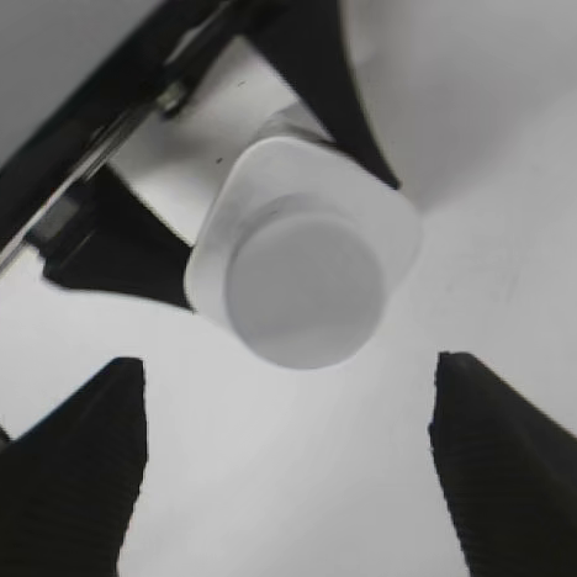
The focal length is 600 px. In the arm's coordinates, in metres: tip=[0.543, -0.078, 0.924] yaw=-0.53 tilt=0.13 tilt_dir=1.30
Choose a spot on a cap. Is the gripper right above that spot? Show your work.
Cap: at (305, 290)
Spot straight below the gripper: (295, 347)
Offset right in the picture ≈ 0.002 m
Offset up in the picture ≈ 0.015 m
Picture right, in the arm's axes = (cos(yaw), sin(yaw)) = (cos(-0.53), sin(-0.53)) = (0.863, -0.506)
Picture up, in the arm's axes = (-sin(yaw), cos(yaw)) = (0.506, 0.863)
Move = offset right × picture right + offset up × picture up = 0.002 × (0.863, -0.506) + 0.015 × (0.506, 0.863) = (0.009, 0.012) m
Goal = tip + move = (0.543, -0.078) + (0.009, 0.012) = (0.552, -0.066) m
Length of the move = √(0.009² + 0.012²) = 0.015 m
Lined up (within 0.02 m)? 0.015 < 0.02, so yes
